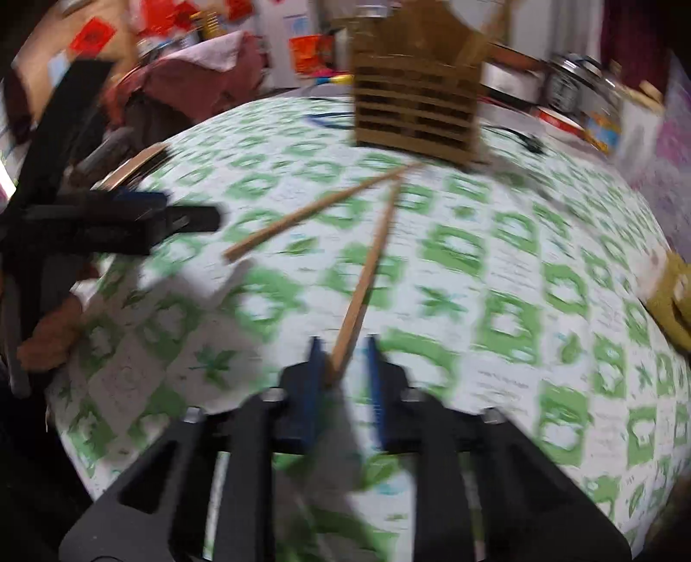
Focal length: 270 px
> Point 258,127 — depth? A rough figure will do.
14 inches.
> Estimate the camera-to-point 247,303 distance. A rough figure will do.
6 inches.
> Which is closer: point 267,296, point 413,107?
Point 267,296.
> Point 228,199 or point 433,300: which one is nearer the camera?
Point 433,300.
